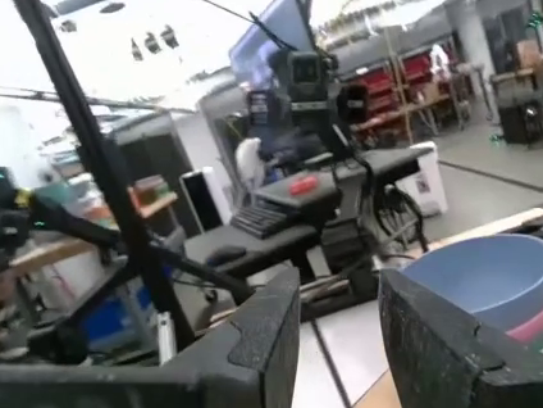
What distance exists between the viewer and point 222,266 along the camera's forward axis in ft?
3.81

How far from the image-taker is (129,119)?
16.079ft

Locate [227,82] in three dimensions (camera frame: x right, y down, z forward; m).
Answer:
(-0.507, -1.425, 4.979)

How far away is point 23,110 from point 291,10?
4158 mm

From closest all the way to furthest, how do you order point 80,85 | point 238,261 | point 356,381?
point 356,381 → point 80,85 → point 238,261

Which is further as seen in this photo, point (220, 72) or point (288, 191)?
point (220, 72)

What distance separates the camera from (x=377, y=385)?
0.46 metres

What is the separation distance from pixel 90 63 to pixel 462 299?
5.14 meters

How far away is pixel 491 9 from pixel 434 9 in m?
0.70

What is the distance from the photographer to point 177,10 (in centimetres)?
478.8

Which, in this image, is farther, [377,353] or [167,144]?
[167,144]

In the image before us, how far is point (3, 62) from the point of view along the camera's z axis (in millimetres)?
4237

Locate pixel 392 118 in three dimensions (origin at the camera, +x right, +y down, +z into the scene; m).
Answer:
(1.659, -1.158, 5.577)

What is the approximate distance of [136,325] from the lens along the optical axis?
2.47 meters

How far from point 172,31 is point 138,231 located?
4.64 meters

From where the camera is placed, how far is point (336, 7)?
523.5 centimetres

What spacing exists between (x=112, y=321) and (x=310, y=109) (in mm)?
2274

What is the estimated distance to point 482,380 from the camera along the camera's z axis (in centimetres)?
6.0

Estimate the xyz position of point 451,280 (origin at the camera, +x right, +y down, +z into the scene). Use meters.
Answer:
(0.196, 0.083, 0.436)

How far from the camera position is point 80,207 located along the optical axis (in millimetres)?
3009

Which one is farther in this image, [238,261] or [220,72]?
[220,72]

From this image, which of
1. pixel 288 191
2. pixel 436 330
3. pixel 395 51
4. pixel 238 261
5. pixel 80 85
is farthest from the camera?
pixel 395 51

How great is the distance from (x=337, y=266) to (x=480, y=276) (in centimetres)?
36.6
